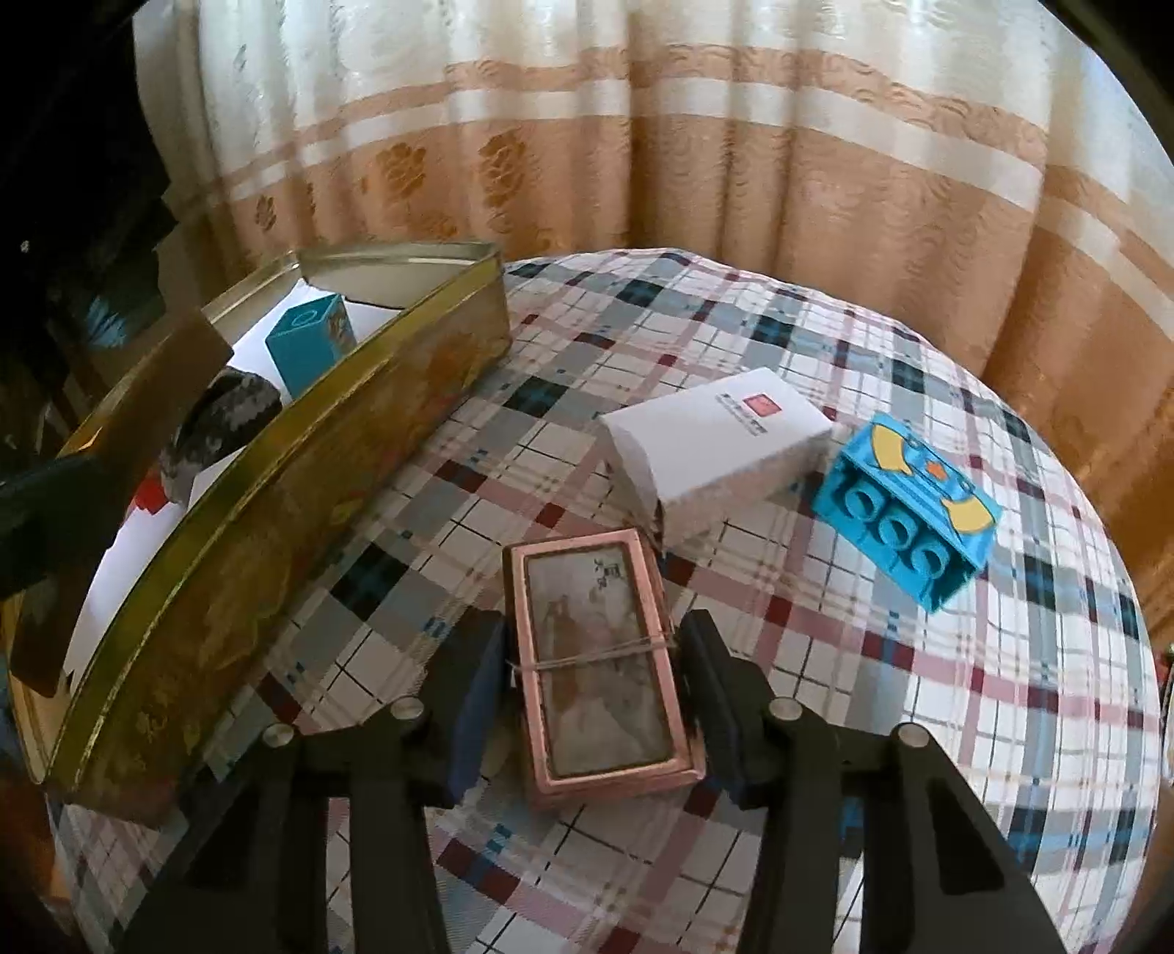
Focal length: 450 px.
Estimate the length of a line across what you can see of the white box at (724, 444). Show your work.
True size ≈ 4.7 cm
Edges: (695, 386), (754, 505)
Size in the image = √((754 - 695)² + (505 - 386)²) = 133 px
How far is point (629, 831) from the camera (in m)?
0.09
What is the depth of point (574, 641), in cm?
10.9
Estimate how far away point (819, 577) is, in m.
0.14
